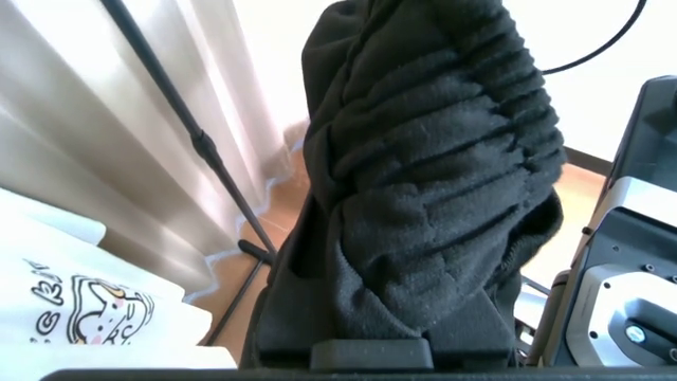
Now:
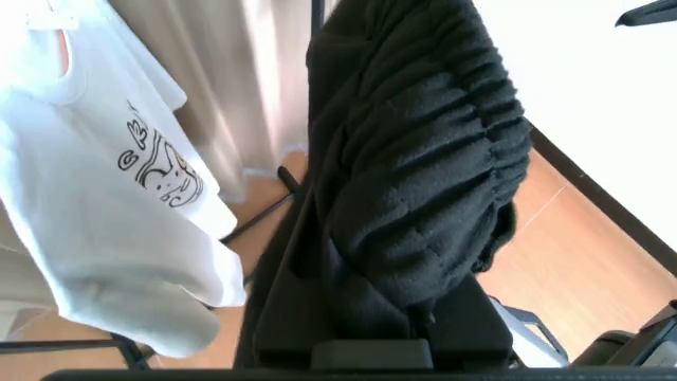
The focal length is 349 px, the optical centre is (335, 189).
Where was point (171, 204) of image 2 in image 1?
[124, 336]
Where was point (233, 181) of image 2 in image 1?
[197, 276]
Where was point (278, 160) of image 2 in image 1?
[234, 236]
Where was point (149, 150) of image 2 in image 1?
[70, 301]
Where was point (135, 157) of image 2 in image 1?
[56, 315]
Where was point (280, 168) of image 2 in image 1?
[240, 242]
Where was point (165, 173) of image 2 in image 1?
[100, 311]
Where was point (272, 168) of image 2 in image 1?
[232, 246]
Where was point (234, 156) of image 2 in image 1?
[189, 251]
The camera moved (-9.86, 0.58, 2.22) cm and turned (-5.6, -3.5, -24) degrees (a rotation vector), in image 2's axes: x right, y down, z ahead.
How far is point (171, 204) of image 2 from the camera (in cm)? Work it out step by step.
Same point in image 1: (124, 336)
Lens distortion: small
With the camera's turn undone = (124, 336) rotated by (5.6, 3.5, 24) degrees = (124, 207)
Parallax in x = 124 - 171 = -47 px
Pixels from centre = 124 - 335 = -211 px
Depth = (focal length × move right - pixels from centre × move ahead) / parallax = (349 × (-9.86) - (-211) × 2.22) / (-47) = (-3441.14 - (-468.42)) / (-47) = -2972.72 / (-47) = 63.2 cm
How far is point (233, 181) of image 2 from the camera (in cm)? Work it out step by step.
Same point in image 1: (197, 276)
Lens distortion: small
With the camera's turn undone = (197, 276) rotated by (5.6, 3.5, 24) degrees = (206, 183)
Parallax in x = 206 - 233 = -27 px
Pixels from centre = 206 - 335 = -129 px
Depth = (focal length × move right - pixels from centre × move ahead) / parallax = (349 × (-9.86) - (-129) × 2.22) / (-27) = (-3441.14 - (-286.38)) / (-27) = -3154.76 / (-27) = 116.8 cm
